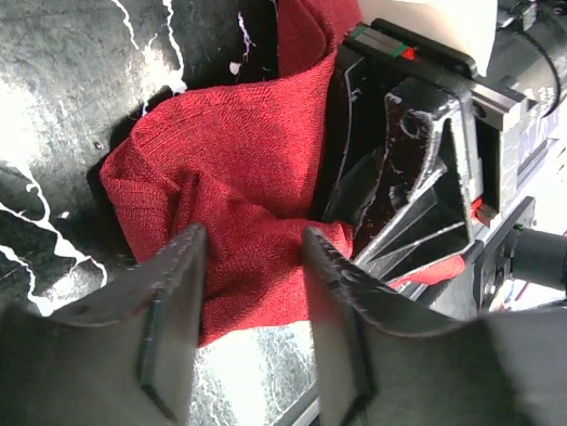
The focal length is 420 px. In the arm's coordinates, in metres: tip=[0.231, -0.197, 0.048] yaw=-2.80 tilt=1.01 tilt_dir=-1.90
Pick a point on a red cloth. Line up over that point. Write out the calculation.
Red cloth: at (223, 157)
Going straight down, the gripper lands at: (251, 236)
Offset right in the picture ≈ 0.008 m (as if seen from straight overhead; perspective puts the point's pixel left of the landing spot)
Offset up in the picture ≈ 0.026 m
Picture right, in the arm's axes = (cos(yaw), sin(yaw)) = (cos(-2.80), sin(-2.80)) = (-0.942, -0.335)
Picture up, in the arm's axes = (-sin(yaw), cos(yaw)) = (0.335, -0.942)
Move = offset right × picture right + offset up × picture up = 0.008 × (-0.942, -0.335) + 0.026 × (0.335, -0.942) = (0.001, -0.027) m
New position = tip + move = (0.231, -0.197) + (0.001, -0.027) = (0.232, -0.224) m
Distance to move = √(0.001² + (-0.027)²) = 0.027 m
Lined up already (within 0.02 m)? 0.027 ≥ 0.02, so no
